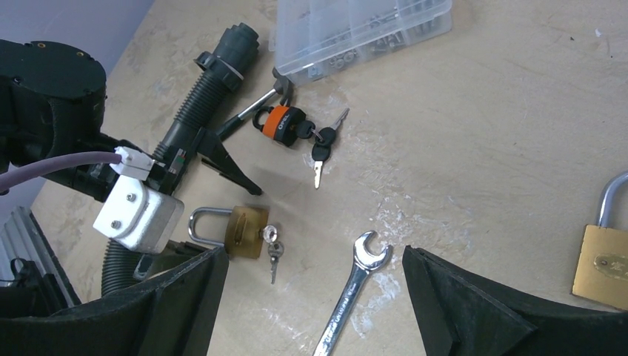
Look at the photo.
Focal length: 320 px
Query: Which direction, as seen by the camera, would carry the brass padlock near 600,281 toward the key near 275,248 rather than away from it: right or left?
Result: Left.
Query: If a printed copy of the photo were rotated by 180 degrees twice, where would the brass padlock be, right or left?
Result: Right.
